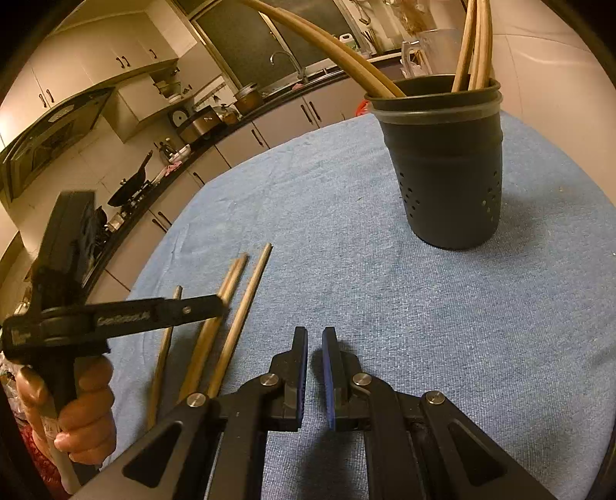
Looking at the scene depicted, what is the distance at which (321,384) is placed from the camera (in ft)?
0.390

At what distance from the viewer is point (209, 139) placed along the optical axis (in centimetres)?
137.2

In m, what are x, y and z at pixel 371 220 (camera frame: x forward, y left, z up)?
(0.185, -0.049, 0.042)

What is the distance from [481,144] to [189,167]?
60.02 inches

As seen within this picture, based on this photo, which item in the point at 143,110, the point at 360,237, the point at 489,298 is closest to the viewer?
the point at 489,298

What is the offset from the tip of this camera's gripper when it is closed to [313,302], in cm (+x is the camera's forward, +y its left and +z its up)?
(2.9, -0.1, 1.6)

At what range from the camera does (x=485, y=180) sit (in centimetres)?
9.3

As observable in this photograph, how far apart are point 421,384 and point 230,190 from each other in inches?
16.94

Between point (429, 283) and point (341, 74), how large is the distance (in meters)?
1.379

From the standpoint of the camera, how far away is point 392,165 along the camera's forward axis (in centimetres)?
22.4

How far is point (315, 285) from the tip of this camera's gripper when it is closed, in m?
0.046

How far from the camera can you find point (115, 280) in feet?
2.525

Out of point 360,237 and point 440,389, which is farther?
point 360,237

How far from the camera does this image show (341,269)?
0.545 feet

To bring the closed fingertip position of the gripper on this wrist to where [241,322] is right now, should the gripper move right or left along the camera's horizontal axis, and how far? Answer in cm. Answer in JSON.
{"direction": "left", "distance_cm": 5.5}

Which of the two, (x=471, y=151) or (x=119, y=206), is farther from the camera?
(x=119, y=206)

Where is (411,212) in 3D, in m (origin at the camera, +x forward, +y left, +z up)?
(0.139, -0.064, 0.038)

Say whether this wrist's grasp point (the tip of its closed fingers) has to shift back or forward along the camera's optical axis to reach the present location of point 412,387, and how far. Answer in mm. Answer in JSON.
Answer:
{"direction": "back", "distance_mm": 32}

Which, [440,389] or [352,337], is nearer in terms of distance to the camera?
[440,389]

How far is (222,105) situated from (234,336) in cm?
203.1

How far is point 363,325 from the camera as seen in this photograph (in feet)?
0.432

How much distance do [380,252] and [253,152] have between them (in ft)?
5.185

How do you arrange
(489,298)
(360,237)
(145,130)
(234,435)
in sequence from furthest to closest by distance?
(145,130) → (360,237) → (489,298) → (234,435)

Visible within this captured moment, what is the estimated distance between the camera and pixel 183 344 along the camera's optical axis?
0.193 m

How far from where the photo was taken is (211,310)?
18.0 centimetres

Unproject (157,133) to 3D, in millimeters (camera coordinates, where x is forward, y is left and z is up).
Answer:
(1451, 1315, 1183)
